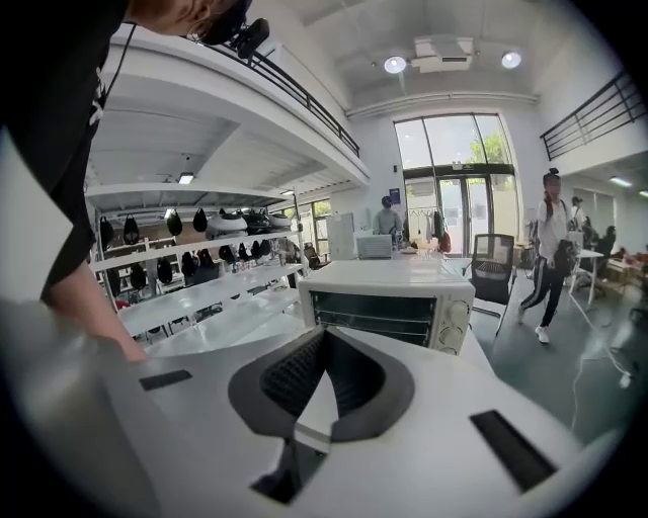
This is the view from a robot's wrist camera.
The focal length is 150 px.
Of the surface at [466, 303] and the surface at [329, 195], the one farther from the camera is the surface at [329, 195].
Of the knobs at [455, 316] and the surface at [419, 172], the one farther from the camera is the surface at [419, 172].
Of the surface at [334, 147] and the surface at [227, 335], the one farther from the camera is the surface at [334, 147].
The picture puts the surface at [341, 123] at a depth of 3.88 m.
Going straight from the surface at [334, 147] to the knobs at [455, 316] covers 3.22 m.
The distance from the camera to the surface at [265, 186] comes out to 4.10 m.
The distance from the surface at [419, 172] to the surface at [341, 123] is 2.81 m.
